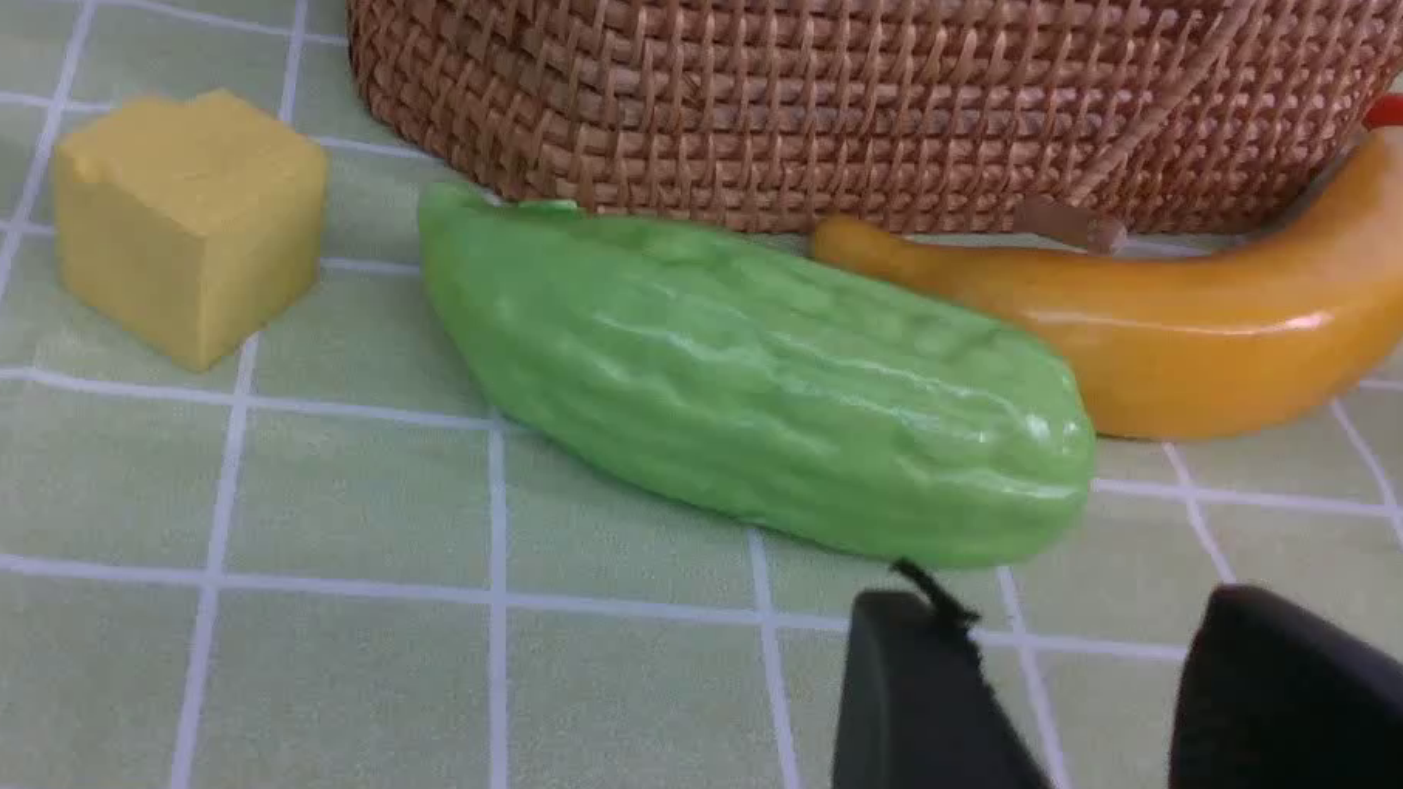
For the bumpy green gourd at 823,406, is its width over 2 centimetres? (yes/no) yes
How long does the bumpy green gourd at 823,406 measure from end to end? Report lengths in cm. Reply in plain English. Approximately 12.3 centimetres.
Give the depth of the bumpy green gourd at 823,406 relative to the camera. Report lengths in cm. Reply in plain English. It's roughly 23.2 centimetres from the lens.
